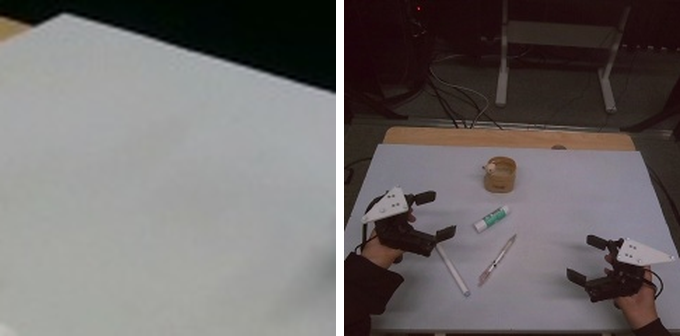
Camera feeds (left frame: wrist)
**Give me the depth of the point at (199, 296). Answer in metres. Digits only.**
0.365

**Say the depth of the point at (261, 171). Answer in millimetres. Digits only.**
494

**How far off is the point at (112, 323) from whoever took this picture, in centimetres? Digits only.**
33.5

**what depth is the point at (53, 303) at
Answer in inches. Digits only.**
13.4

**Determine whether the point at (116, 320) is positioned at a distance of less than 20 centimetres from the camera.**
no

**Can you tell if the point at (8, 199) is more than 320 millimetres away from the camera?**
yes

